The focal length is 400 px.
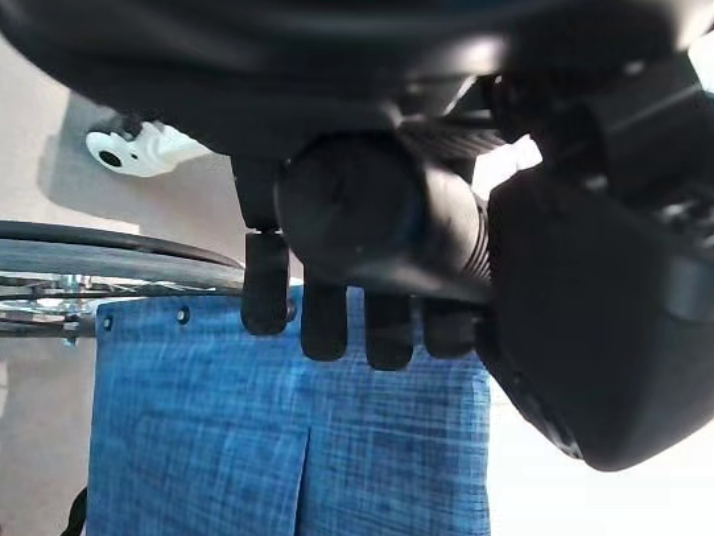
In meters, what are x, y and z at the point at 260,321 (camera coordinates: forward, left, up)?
(0.124, 0.030, -0.017)

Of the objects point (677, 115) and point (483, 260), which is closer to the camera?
point (677, 115)

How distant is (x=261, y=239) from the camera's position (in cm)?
12.6

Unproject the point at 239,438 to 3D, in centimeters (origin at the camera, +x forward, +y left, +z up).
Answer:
(21.4, 6.5, -9.4)

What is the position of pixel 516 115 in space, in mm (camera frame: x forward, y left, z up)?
(66, -26, 24)

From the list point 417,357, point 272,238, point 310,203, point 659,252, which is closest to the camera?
point 659,252

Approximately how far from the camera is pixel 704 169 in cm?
5.3

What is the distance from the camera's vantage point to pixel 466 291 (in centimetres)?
9.4

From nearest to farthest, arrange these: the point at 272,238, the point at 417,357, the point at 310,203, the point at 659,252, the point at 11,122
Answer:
the point at 659,252 < the point at 310,203 < the point at 272,238 < the point at 417,357 < the point at 11,122

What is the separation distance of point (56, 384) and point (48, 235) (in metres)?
0.677

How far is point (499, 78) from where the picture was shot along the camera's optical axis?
0.217 ft

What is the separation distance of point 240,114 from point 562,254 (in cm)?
5.5

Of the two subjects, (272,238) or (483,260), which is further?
(272,238)

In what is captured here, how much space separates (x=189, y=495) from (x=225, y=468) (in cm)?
3.2

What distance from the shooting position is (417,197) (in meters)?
0.070

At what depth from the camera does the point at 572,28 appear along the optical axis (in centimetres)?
4.8

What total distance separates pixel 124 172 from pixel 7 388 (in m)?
0.410

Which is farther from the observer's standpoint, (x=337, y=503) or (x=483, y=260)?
(x=337, y=503)

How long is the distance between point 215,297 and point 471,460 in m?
0.175

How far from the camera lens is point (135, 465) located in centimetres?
25.2

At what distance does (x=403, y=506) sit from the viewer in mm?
162

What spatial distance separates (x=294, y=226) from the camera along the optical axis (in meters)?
0.075

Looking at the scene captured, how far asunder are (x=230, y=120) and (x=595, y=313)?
0.212 ft
